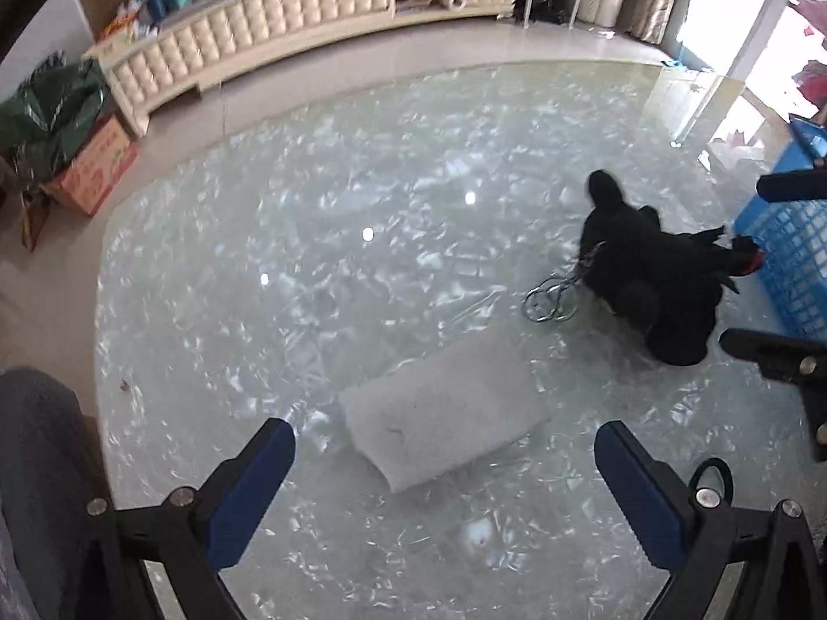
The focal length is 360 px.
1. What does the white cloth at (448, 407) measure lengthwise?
88 millimeters
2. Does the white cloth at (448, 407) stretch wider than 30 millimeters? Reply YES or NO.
YES
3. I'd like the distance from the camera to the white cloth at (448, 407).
158 millimeters
